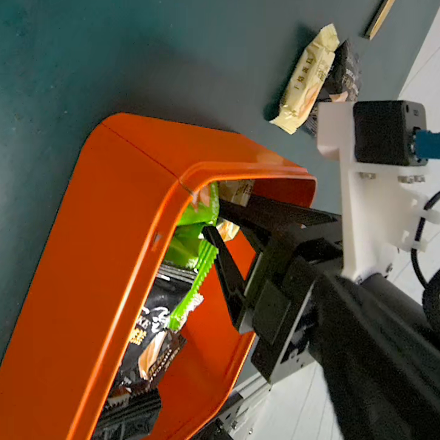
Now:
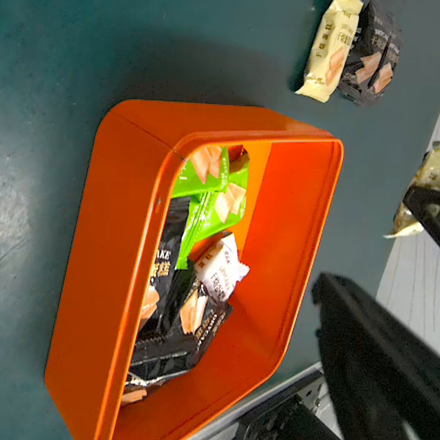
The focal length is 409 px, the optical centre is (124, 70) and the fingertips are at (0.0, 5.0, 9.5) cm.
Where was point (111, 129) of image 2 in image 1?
[101, 145]
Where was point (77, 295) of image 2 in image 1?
[37, 330]
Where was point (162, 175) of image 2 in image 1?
[165, 207]
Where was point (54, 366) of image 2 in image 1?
out of view
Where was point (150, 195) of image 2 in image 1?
[147, 228]
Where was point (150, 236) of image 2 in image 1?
[143, 273]
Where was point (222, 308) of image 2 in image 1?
[177, 342]
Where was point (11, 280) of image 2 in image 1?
out of view
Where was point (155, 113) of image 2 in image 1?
[156, 133]
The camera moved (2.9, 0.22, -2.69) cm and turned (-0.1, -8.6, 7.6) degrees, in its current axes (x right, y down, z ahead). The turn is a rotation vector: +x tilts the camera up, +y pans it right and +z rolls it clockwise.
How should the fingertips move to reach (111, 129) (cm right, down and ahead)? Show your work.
Same point in image 1: (101, 145)
Lens distortion: small
With the camera's turn undone = (101, 145) rotated by (0.1, 8.6, -7.6) degrees = (172, 143)
Parallax in x = 172 - 111 = 61 px
Pixels from centre = 172 - 124 = 48 px
Depth = (focal length * move right - pixels from centre * move ahead) / parallax = (409 * 2.9 - 48 * (-2.69)) / 61 = (1186.1 - (-129.12)) / 61 = 1315.22 / 61 = 21.6 cm
Right of the camera ~ -0.7 cm
Down from the camera ~ 2.9 cm
From the fingertips = (right, down, depth) - fingertips = (-0.7, 2.9, 21.6) - (0.0, 5.0, 9.5) = (-0.7, -2.1, 12.1) cm
If I closed now, would that point be between the fingertips? no
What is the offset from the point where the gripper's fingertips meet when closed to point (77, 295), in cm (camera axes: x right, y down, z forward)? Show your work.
Same point in image 1: (37, 330)
Lens distortion: small
With the camera's turn undone = (37, 330) rotated by (0.1, 8.6, -7.6) degrees = (134, 330)
Parallax in x = 134 - 77 = 57 px
Pixels from centre = 134 - 124 = 10 px
Depth = (focal length * move right - pixels from centre * move ahead) / parallax = (409 * 2.9 - 10 * (-2.69)) / 57 = (1186.1 - (-26.9)) / 57 = 1213 / 57 = 21.3 cm
Right of the camera ~ -2.4 cm
Down from the camera ~ 10.9 cm
From the fingertips = (right, down, depth) - fingertips = (-2.4, 10.9, 21.3) - (0.0, 5.0, 9.5) = (-2.4, 5.9, 11.8) cm
If I closed now, would that point be between the fingertips? no
